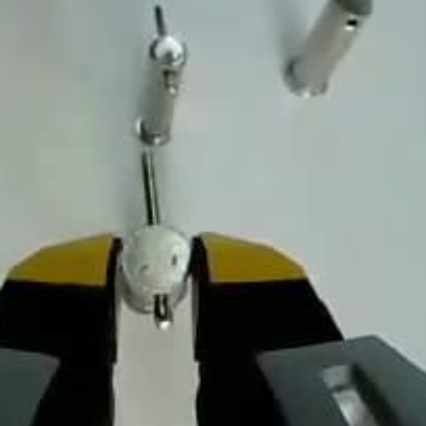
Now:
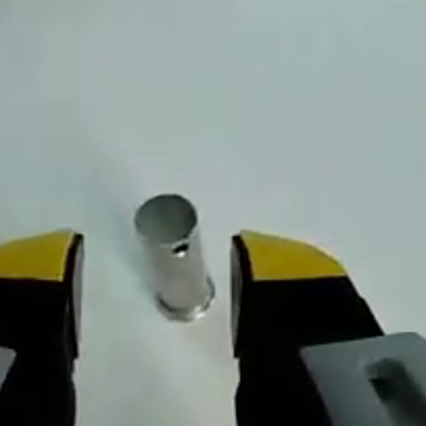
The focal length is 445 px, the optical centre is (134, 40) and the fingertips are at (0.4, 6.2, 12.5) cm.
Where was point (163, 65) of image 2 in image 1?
out of view
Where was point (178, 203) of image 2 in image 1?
out of view
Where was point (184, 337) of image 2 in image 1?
[294, 109]
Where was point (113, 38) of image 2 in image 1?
out of view
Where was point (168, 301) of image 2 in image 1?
[297, 72]
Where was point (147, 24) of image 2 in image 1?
out of view
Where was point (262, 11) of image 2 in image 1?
out of view
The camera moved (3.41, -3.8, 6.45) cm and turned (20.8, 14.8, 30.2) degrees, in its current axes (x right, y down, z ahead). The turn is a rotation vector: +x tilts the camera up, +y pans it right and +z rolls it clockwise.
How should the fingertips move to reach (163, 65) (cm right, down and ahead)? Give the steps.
In image 1: out of view, so can't triangulate
Depth ≈ 29.8 cm
Right of the camera = (x - centre x) · depth / focal length = (163 - 134) · 29.8 / 445 = 1.9 cm
Down from the camera = (y - centre y) · depth / focal length = (65 - 40) · 29.8 / 445 = 1.7 cm
Offset = (right, down, depth) - fingertips = (1.9, 1.7, 29.8) - (0.4, 6.2, 12.5) = (1.5, -4.5, 17.3) cm
Would the fingertips close on that exact spot? no
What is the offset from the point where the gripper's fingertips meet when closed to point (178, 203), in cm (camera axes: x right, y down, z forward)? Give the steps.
In image 1: out of view, so can't triangulate
Depth ≈ 13.1 cm
Right of the camera ≈ 1.4 cm
Down from the camera ≈ 5.1 cm
Offset = (right, down, depth) - fingertips = (1.4, 5.1, 13.1) - (0.4, 6.2, 12.5) = (1.0, -1.1, 0.6) cm
Would the fingertips close on that exact spot? maybe
